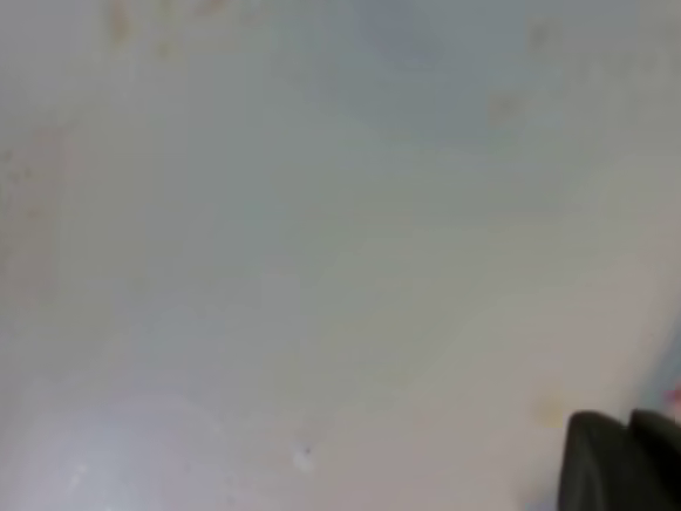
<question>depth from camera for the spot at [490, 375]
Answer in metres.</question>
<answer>0.176</answer>
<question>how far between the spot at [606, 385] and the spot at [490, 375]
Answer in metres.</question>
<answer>0.031</answer>
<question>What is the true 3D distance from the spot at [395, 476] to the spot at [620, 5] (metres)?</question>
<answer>0.157</answer>
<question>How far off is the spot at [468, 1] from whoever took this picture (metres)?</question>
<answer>0.186</answer>
